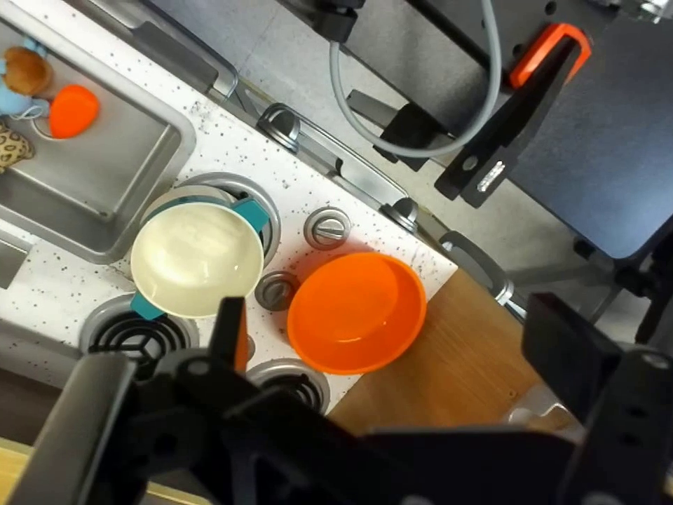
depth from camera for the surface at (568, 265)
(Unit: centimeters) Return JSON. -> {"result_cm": 144.0}
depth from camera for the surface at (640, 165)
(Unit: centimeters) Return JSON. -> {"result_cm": 34.6}
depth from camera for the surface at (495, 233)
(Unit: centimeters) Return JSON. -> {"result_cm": 132.7}
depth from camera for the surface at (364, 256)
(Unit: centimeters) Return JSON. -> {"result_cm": 54.7}
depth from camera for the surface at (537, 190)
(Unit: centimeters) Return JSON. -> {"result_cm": 33.8}
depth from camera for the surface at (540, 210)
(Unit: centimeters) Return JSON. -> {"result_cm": 133.1}
